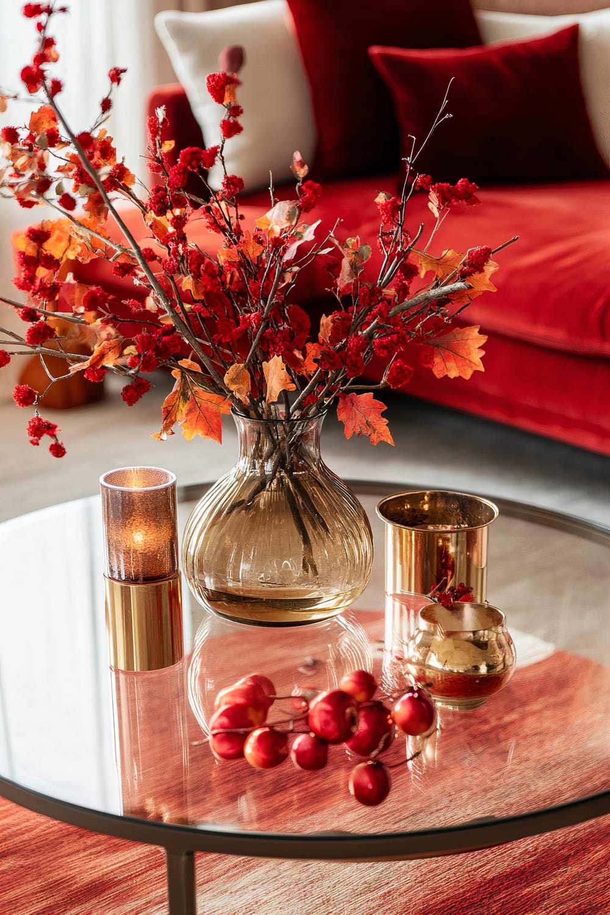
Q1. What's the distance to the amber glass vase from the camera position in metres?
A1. 1.45

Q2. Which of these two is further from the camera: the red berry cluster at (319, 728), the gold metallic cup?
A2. gold metallic cup

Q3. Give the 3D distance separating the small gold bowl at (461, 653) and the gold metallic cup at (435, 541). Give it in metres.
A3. 0.20

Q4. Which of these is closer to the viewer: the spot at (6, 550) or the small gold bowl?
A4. small gold bowl

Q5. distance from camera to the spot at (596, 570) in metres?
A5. 1.66

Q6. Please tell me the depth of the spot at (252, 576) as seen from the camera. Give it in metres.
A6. 1.45

